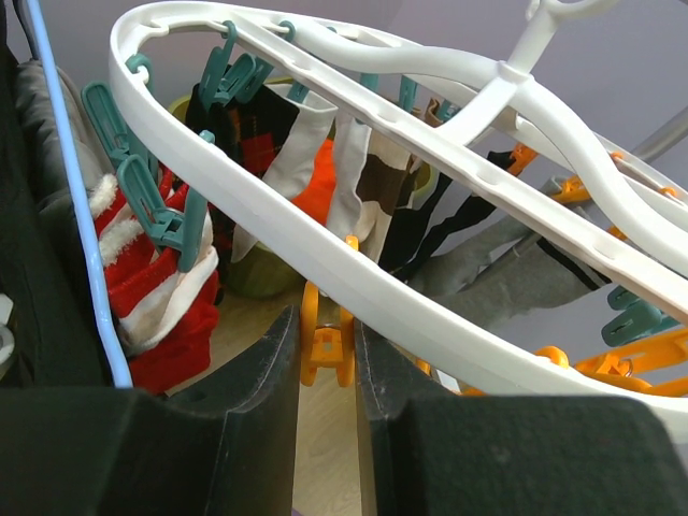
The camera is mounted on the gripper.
Input: Is the gap between the camera and the orange clip seen at (326, 345) smaller than 200 mm? Format: JSON
Output: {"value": true}
Input: Check whether the camera can see a teal clip. Format: JSON
Output: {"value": true}
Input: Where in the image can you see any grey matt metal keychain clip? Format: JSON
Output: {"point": null}
Input: So how far away from us is point (412, 234) in this picture? Give it in millimetres. Roughly is fine. Format: JSON
Output: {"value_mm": 549}
